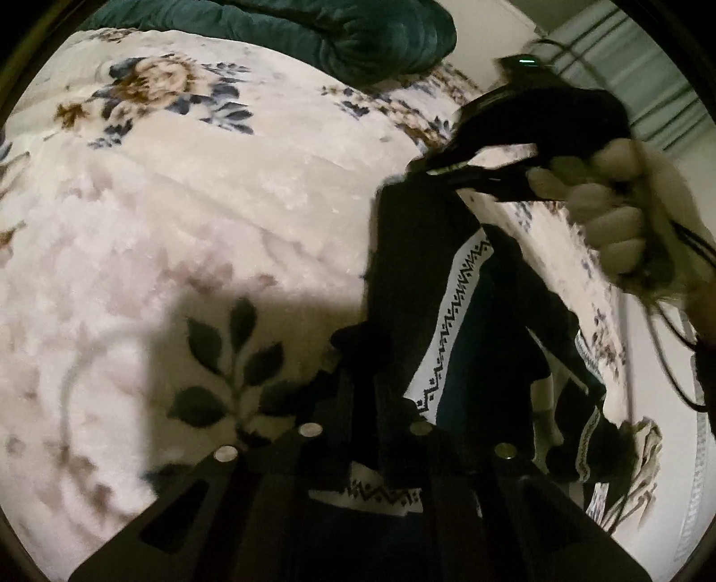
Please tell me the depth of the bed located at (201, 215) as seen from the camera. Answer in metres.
0.117
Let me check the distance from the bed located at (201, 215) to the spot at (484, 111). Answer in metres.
0.185
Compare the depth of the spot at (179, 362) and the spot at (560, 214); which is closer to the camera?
spot at (179, 362)
